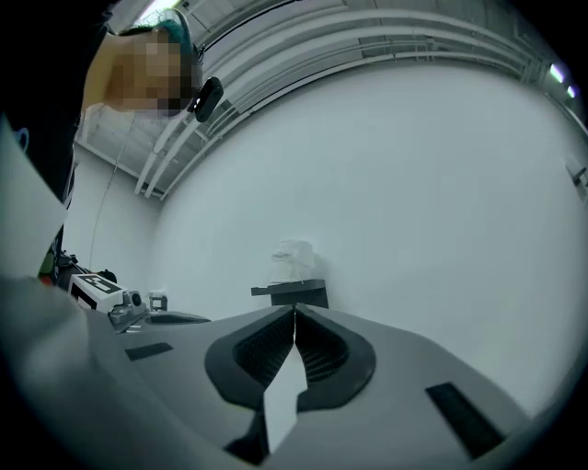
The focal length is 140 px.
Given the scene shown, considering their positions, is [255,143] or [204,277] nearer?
[204,277]

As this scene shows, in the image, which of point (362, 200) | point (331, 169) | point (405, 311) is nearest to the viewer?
point (405, 311)

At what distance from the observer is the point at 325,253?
368mm

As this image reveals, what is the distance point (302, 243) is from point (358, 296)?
0.185 metres

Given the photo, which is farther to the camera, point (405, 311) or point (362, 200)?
point (362, 200)

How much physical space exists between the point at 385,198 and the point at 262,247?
1.351 ft

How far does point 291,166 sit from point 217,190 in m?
0.529

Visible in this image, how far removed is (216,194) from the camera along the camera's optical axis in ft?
2.564

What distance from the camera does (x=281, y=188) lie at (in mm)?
529

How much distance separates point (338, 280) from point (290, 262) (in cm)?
13.4

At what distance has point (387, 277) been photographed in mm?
279

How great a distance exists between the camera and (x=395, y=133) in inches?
14.79

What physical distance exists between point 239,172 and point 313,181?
0.498 m

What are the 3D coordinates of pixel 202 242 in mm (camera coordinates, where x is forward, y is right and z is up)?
(686, -501, -41)

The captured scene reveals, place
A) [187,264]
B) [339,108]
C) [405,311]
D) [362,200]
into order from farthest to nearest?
[187,264]
[339,108]
[362,200]
[405,311]

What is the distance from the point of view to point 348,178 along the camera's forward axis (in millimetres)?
407

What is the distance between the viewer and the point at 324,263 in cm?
36.0

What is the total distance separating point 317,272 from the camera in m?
0.360

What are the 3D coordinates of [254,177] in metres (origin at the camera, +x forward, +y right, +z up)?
(0.644, -0.196, 0.287)

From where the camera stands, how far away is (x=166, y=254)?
0.960 metres

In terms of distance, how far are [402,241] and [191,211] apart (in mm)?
1222

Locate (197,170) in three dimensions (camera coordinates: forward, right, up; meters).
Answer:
(1.224, -1.024, 0.681)

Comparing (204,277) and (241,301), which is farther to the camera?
(204,277)
